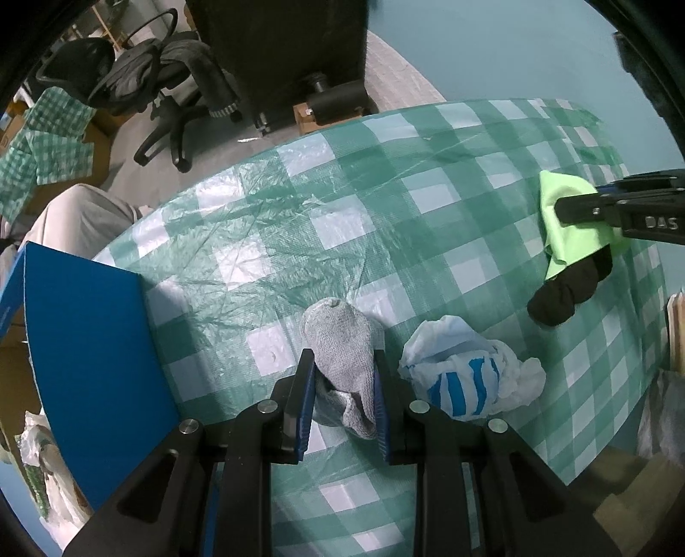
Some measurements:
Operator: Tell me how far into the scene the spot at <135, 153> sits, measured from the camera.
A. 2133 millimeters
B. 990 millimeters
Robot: B. 990 millimeters
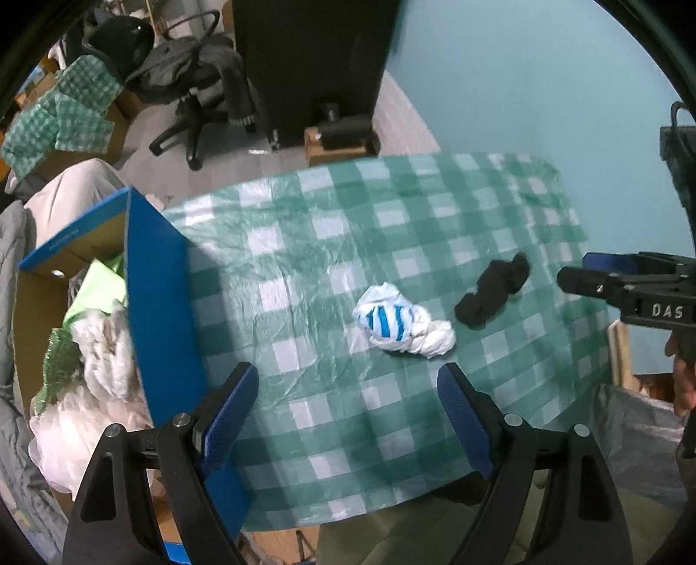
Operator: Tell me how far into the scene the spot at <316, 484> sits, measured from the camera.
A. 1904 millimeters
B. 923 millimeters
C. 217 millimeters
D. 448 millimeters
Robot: C. 217 millimeters
